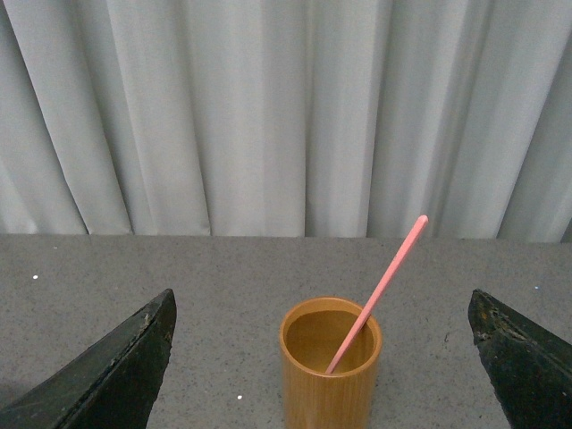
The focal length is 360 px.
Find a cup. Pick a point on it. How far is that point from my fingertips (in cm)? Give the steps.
Where the fingertips would meet: pixel (314, 298), depth: about 10.0 cm
Cup: pixel (320, 401), depth: about 27.3 cm
Ahead = object depth - fingertip depth = 27.3 - 10.0 = 17.3 cm
Right of the fingertips: about 1.8 cm
Down from the fingertips: about 11.9 cm
Total distance = sqrt(ahead^2 + right^2 + down^2) = sqrt(17.3^2 + 1.8^2 + 11.9^2) = 21.1 cm
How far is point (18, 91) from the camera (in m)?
0.514
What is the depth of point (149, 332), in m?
0.082
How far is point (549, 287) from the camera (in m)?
0.519
